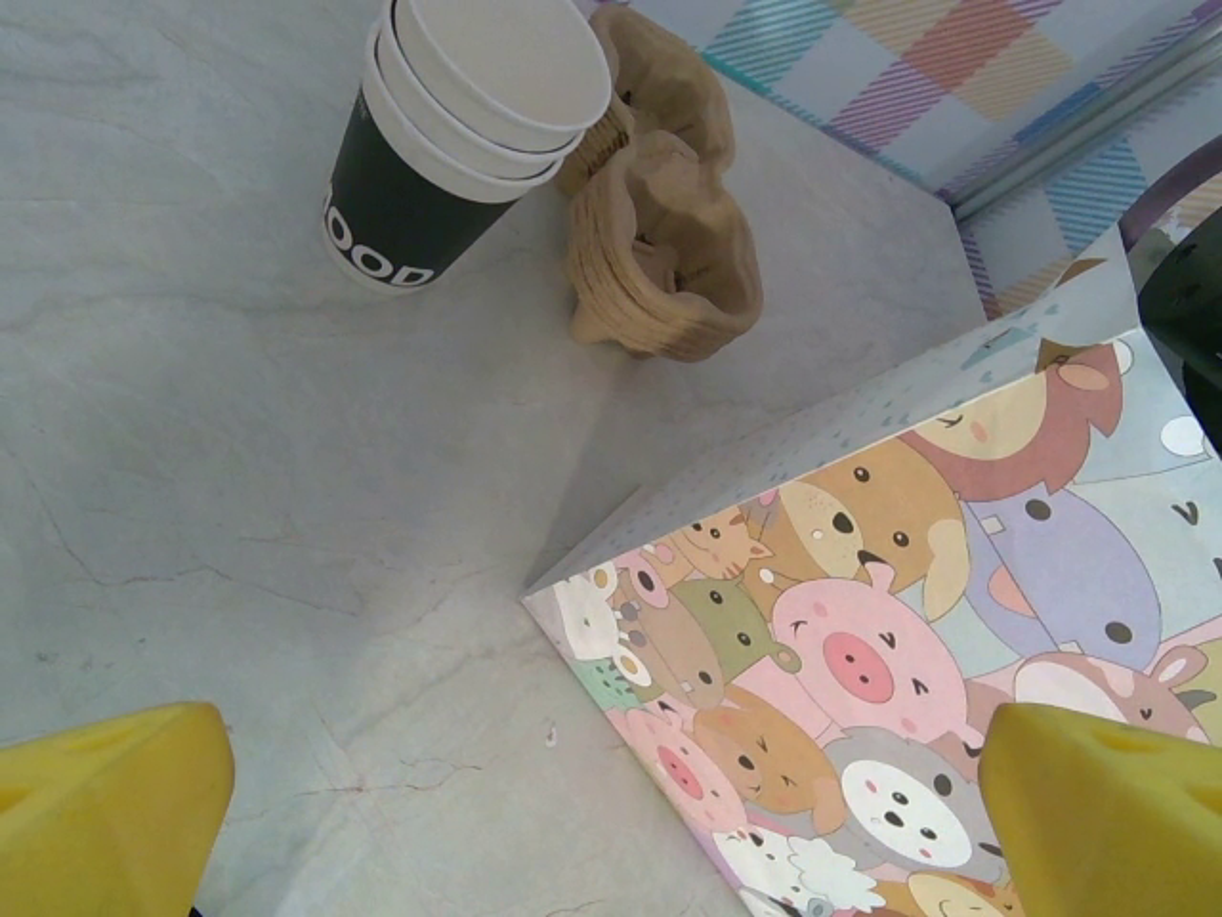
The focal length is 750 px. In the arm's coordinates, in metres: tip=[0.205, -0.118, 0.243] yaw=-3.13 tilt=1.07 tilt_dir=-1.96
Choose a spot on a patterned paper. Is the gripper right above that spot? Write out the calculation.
Patterned paper: pixel (978, 533)
Where the gripper would land: (220, 816)
Error right in the picture ≈ 0.125 m
Error up in the picture ≈ 0.061 m
Picture right, in the arm's axes = (cos(yaw), sin(yaw)) = (cos(-3.13), sin(-3.13)) = (-1.000, -0.012)
Picture up, in the arm's axes = (-sin(yaw), cos(yaw)) = (0.012, -1.000)
Move = error right · picture right + error up · picture up = 0.125 · (-1.000, -0.012) + 0.061 · (0.012, -1.000) = (-0.124, -0.062) m
Goal = tip + move = (0.205, -0.118) + (-0.124, -0.062) = (0.081, -0.180) m
Length of the move = √((-0.124)² + (-0.062)²) = 0.139 m
Lined up (within 0.02 m)? 0.139 ≥ 0.02, so no
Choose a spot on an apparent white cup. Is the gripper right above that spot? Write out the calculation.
Apparent white cup: pixel (516, 67)
Where the gripper would land: (220, 816)
Error right in the picture ≈ 0.019 m
Error up in the picture ≈ 0.241 m
Picture right, in the arm's axes = (cos(yaw), sin(yaw)) = (cos(-3.13), sin(-3.13)) = (-1.000, -0.012)
Picture up, in the arm's axes = (-sin(yaw), cos(yaw)) = (0.012, -1.000)
Move = error right · picture right + error up · picture up = 0.019 · (-1.000, -0.012) + 0.241 · (0.012, -1.000) = (-0.016, -0.241) m
Goal = tip + move = (0.205, -0.118) + (-0.016, -0.241) = (0.189, -0.359) m
Length of the move = √((-0.016)² + (-0.241)²) = 0.242 m
Lined up (within 0.02 m)? 0.242 ≥ 0.02, so no
